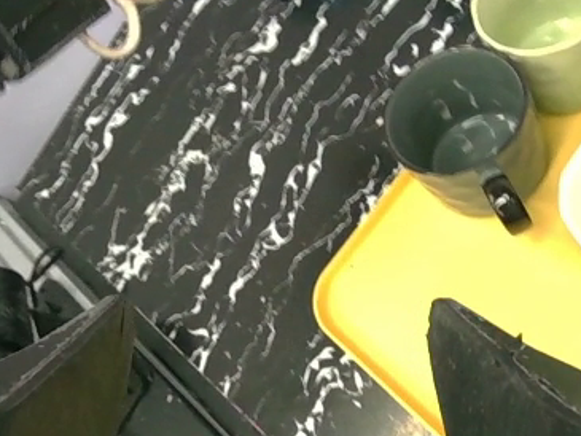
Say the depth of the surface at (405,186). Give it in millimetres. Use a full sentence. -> In this image, the depth of the surface at (405,186) is roughly 478 mm.
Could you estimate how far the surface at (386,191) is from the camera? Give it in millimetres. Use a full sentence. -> Measured from the camera, the surface at (386,191) is 490 mm away.
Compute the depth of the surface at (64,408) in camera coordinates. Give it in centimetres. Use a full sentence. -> The camera is separated from the surface at (64,408) by 10.4 cm.
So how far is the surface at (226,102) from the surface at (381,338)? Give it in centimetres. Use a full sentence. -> The straight-line distance between the surface at (226,102) and the surface at (381,338) is 29.5 cm.
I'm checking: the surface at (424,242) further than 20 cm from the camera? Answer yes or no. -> yes
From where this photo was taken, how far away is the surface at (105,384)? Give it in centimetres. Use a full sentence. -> The distance from the camera to the surface at (105,384) is 12.6 cm.
